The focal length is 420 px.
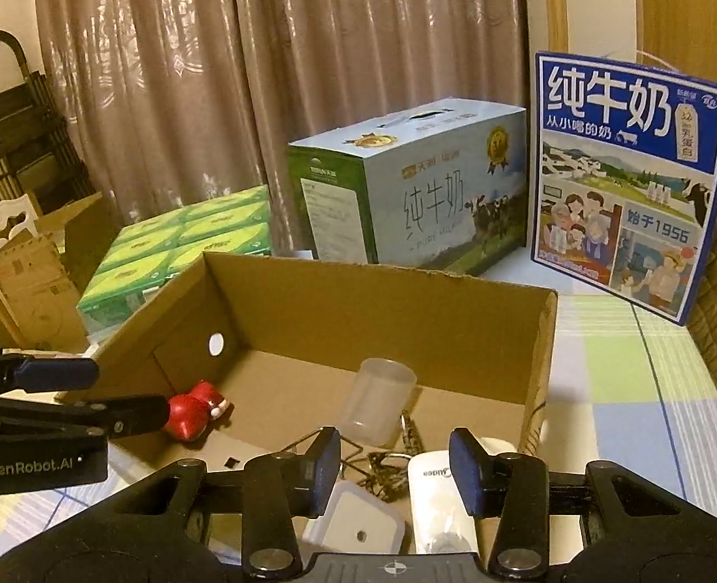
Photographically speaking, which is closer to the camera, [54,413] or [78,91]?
[54,413]

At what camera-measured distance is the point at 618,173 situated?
38.3cm

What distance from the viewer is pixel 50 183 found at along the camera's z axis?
56.53 inches

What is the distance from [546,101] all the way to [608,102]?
77 mm

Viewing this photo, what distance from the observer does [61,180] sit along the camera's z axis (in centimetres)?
151.0

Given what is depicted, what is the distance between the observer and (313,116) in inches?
51.28

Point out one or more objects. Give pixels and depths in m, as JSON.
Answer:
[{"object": "white remote control", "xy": [441, 502], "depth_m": 0.253}]

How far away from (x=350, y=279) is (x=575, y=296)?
0.29 metres

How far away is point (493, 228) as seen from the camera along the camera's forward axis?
1.674ft

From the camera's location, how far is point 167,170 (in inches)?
60.18

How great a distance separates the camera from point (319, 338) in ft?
1.35

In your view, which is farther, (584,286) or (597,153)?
(584,286)

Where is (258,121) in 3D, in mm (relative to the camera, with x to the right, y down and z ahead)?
(-337, -565, 1302)

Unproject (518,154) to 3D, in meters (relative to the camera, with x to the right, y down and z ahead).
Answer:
(0.199, -0.178, 0.492)

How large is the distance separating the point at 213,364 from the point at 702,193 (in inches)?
21.38

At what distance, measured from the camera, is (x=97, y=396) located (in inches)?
11.87

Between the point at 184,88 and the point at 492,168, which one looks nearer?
the point at 492,168

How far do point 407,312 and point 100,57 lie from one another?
1.72 metres
